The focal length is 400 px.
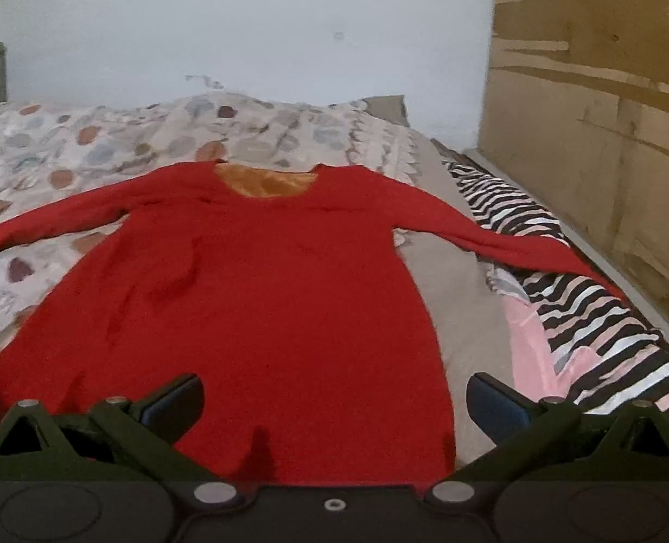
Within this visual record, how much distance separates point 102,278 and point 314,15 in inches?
56.38

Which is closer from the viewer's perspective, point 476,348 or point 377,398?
point 377,398

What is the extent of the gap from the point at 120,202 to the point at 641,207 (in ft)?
3.040

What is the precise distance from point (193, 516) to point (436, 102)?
1.708m

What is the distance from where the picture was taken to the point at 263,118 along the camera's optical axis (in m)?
0.825

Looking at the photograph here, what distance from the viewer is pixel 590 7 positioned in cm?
69.3

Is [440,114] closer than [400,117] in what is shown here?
No

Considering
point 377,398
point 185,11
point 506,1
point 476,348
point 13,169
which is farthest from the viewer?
point 185,11

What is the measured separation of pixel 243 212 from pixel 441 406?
37.2cm

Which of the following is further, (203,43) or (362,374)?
(203,43)

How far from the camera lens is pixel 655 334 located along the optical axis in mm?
367

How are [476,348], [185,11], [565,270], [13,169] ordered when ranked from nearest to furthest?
[476,348] < [565,270] < [13,169] < [185,11]

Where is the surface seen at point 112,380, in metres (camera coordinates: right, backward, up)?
(-0.169, -0.269, -0.082)

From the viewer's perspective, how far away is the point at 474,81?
4.836ft

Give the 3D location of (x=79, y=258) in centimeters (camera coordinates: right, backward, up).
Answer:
(-31.5, -43.1, 1.7)

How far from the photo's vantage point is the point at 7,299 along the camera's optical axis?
1.157 ft

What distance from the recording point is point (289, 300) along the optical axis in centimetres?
36.5

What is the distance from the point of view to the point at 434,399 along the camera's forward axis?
0.873ft

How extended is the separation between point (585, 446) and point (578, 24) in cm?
113.4

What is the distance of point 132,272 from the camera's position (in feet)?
1.269

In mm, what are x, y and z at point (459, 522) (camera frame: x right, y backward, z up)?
(18, -47, -35)

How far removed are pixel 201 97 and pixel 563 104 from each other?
92.7 centimetres

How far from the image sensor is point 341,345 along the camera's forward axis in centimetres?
31.1
